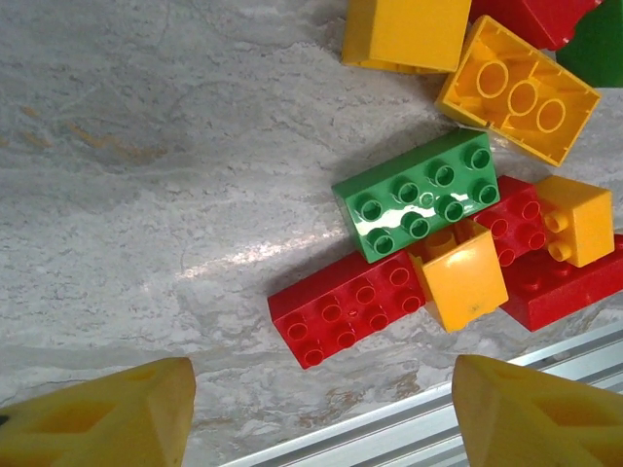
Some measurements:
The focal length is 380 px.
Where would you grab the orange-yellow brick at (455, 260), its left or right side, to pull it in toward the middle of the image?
Left
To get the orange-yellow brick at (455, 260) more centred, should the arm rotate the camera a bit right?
Yes
